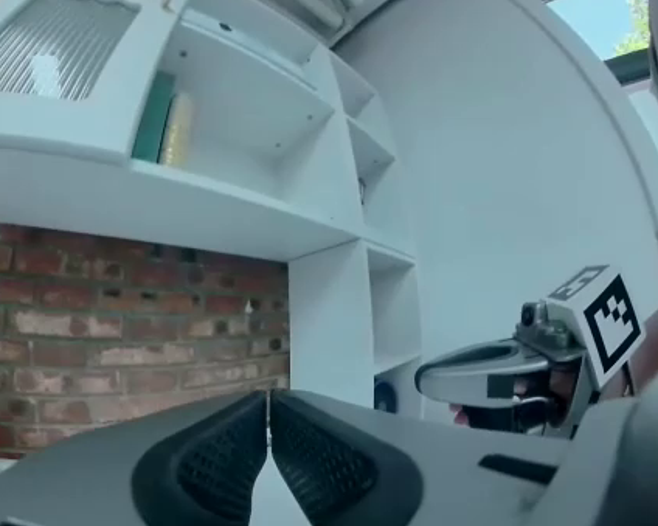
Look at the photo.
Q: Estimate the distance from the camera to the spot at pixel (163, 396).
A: 0.392 m.
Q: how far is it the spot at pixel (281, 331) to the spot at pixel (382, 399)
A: 0.343 m.
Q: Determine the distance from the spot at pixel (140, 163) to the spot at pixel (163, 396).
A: 0.491 m.
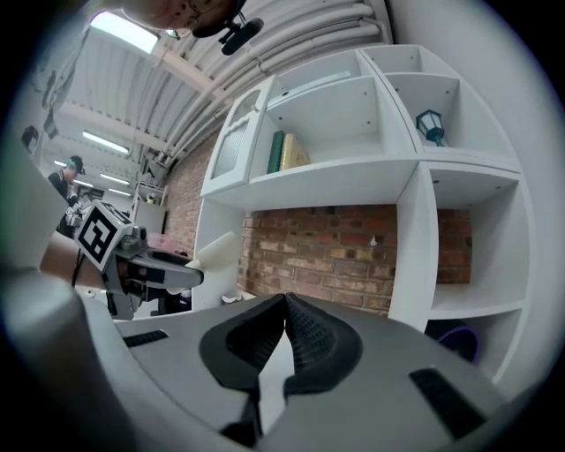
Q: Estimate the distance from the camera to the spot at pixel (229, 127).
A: 0.536 m.
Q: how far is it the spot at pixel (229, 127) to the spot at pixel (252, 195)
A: 0.405 m.
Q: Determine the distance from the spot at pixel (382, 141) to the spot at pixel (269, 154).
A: 0.428 m.
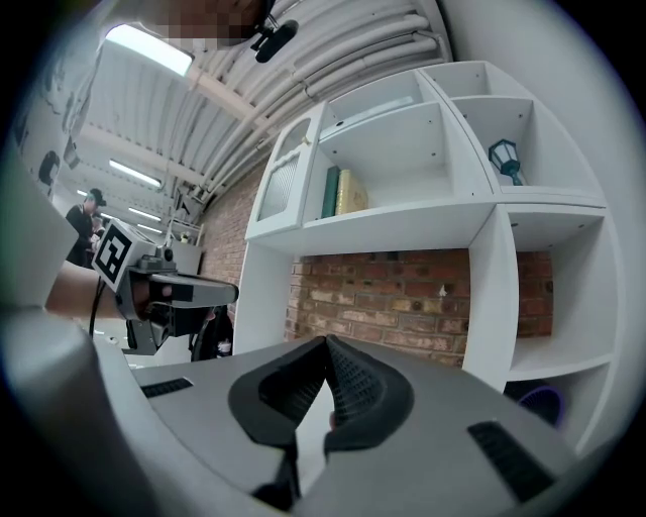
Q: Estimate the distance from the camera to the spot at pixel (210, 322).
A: 0.773 m.
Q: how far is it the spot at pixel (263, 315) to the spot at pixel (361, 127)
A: 0.787 m.
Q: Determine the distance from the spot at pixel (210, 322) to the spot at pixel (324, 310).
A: 0.728 m.
